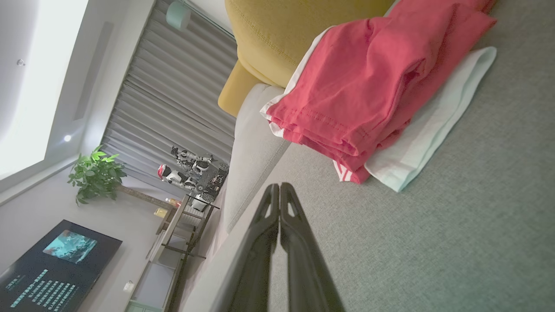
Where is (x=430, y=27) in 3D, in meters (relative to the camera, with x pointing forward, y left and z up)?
(0.154, -0.114, 0.110)

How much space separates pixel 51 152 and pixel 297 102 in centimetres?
425.0

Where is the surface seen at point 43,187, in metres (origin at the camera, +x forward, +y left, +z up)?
(2.701, 3.112, -0.182)

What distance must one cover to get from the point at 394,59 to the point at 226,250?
1.541 feet

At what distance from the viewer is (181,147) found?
3834 millimetres

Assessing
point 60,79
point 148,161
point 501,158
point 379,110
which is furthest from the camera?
point 148,161

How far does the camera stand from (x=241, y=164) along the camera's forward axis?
2.854 ft

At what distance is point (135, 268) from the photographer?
2.62 m

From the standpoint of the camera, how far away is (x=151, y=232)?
3169mm

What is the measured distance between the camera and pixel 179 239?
2987 millimetres

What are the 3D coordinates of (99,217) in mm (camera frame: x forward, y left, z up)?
(2861, 2430, -597)

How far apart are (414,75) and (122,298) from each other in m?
3.13

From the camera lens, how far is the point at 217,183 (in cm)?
351.3

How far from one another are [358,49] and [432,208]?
6.69 inches

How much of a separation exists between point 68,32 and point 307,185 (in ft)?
10.80

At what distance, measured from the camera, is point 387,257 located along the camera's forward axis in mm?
160

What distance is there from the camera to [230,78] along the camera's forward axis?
2.78 metres

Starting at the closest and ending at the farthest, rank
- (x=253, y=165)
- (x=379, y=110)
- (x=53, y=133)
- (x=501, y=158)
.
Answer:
(x=501, y=158) → (x=379, y=110) → (x=253, y=165) → (x=53, y=133)

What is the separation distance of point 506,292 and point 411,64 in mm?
149

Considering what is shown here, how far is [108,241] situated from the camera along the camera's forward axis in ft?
8.61

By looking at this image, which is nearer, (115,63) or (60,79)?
(60,79)

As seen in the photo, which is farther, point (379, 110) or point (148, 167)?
point (148, 167)

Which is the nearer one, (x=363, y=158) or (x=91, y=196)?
(x=363, y=158)
